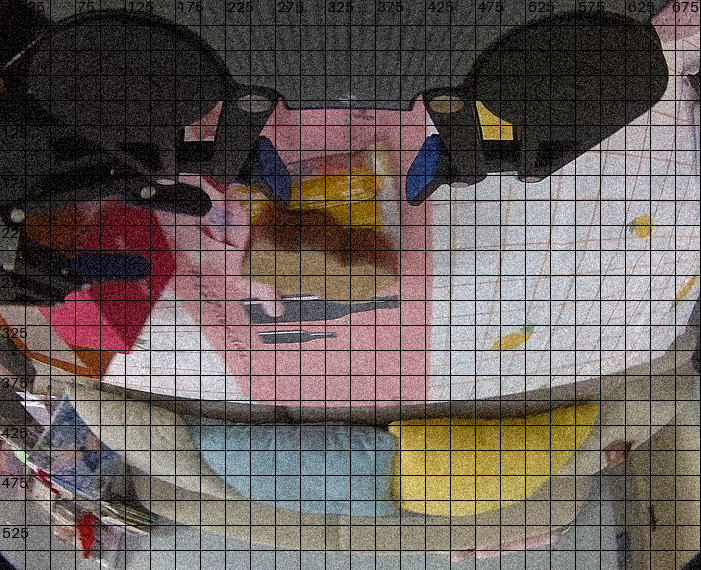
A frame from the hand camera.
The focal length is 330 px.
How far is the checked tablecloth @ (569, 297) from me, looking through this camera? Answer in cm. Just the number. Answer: 31.9
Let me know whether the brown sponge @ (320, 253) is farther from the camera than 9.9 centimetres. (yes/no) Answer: Yes
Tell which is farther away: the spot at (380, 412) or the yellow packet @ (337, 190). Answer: spot at (380, 412)
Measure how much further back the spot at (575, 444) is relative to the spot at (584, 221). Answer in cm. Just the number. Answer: 21.5
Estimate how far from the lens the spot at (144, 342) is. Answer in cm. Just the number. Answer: 43.2
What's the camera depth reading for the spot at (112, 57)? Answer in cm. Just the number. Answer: 3.8
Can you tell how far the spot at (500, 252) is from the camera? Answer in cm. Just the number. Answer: 28.6
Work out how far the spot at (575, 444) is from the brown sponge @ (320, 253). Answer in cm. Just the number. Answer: 63.4
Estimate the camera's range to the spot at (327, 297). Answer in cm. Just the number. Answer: 27.2
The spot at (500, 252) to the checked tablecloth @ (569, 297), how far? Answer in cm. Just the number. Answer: 12.9
